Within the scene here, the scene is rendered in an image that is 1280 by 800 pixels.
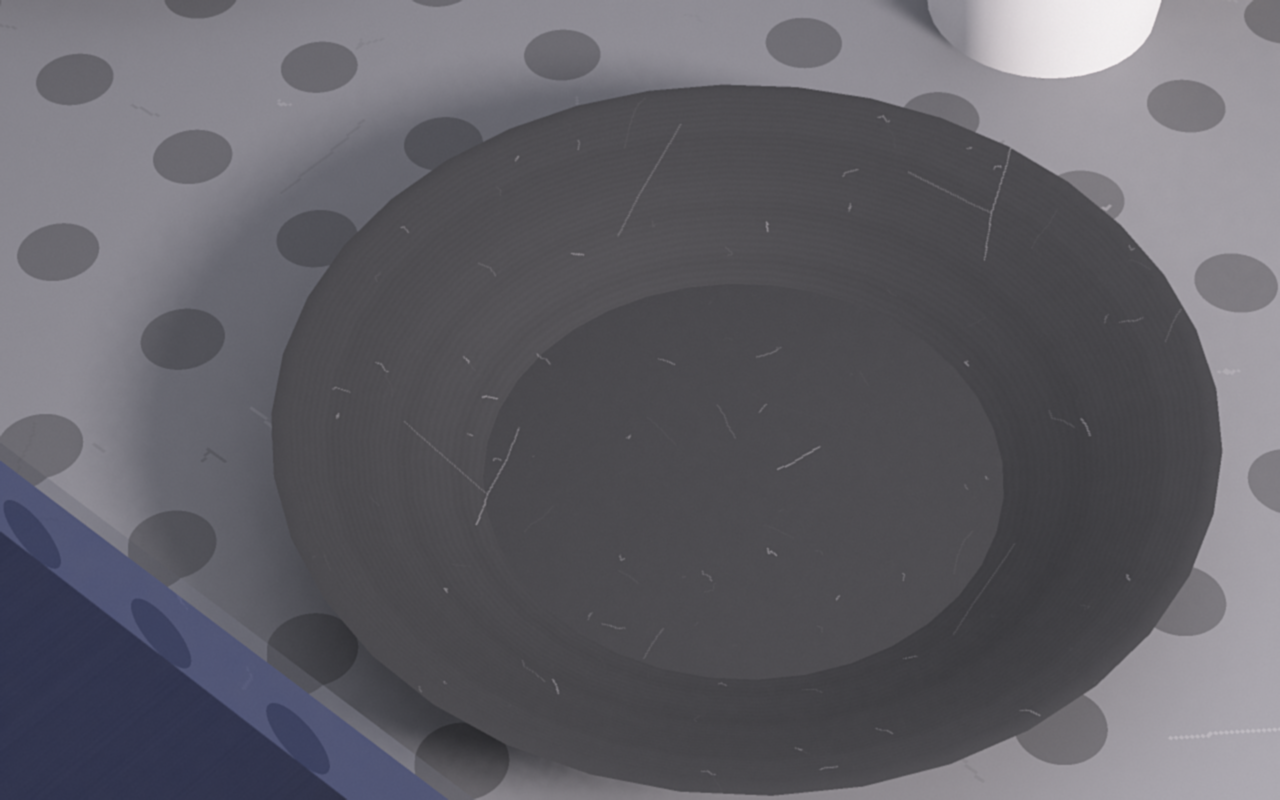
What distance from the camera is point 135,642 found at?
1.310m

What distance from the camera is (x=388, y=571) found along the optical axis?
49.9 centimetres

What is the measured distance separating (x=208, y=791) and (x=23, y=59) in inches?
33.81

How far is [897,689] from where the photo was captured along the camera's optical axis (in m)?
0.489

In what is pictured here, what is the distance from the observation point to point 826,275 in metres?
0.560

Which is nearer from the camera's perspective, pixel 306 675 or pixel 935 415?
pixel 306 675

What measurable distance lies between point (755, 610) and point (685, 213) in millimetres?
93

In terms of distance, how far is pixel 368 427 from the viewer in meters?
0.523

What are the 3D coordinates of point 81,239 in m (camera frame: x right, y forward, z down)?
(-0.110, 0.577, -0.032)

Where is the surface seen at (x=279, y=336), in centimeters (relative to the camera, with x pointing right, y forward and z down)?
(-6.9, 55.9, -1.2)

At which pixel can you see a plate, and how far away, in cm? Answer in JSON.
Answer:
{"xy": [746, 440], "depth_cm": 53.4}

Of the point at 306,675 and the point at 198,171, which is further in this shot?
the point at 198,171

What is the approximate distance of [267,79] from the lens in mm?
608

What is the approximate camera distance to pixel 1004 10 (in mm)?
593

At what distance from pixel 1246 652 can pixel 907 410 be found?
0.077m

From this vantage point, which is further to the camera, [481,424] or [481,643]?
[481,424]

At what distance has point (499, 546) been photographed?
51.8cm

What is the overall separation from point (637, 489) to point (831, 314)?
0.187ft
